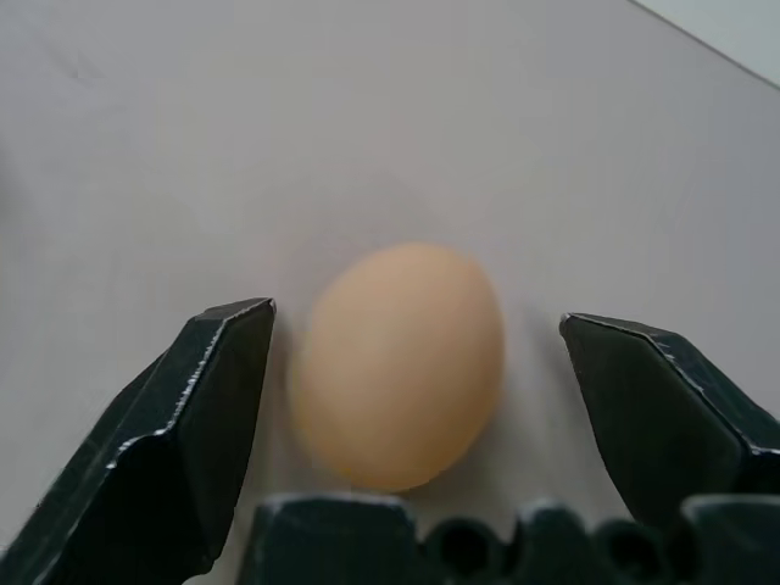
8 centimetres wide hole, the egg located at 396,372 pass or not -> yes
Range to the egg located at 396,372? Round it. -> 3 inches
